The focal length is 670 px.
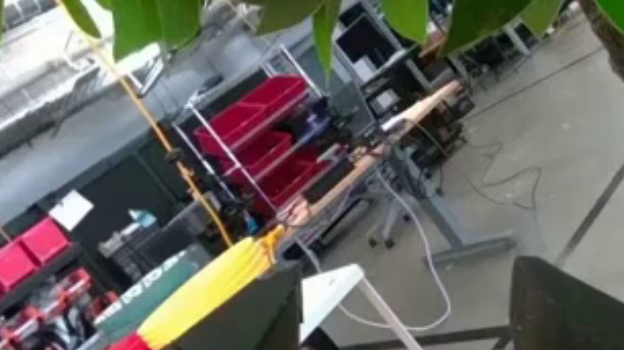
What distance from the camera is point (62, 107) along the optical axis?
4.511 m

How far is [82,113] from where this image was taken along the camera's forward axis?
14.996 ft

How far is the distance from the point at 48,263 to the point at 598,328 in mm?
2456

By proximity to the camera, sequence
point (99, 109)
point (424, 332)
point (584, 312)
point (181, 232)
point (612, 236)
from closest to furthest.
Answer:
point (584, 312), point (612, 236), point (424, 332), point (181, 232), point (99, 109)

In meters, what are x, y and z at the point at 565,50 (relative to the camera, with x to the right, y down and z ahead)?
(2.023, -0.994, 5.214)

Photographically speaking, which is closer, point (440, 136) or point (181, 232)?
point (181, 232)

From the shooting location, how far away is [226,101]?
462.9 centimetres

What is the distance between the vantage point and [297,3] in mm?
177

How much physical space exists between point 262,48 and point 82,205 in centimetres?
177.0

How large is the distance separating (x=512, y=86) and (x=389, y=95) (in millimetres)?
1164

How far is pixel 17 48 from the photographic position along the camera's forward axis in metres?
4.404

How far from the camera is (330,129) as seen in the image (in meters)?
4.386

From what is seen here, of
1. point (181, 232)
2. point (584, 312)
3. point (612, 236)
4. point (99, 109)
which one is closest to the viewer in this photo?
point (584, 312)

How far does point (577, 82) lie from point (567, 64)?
60.6 centimetres

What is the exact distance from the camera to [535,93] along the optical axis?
4.939 metres

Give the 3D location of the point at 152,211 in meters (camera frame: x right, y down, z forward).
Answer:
(-1.025, 0.238, 4.335)

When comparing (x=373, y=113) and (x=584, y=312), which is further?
(x=373, y=113)

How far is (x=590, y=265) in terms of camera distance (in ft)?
7.920

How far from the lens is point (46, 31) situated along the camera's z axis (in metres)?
4.491

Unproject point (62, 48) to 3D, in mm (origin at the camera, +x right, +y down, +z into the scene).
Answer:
(-1674, -853, 4521)

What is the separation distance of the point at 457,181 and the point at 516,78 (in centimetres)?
137.6

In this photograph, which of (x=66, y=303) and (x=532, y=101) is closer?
(x=66, y=303)

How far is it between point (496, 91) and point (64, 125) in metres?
3.307
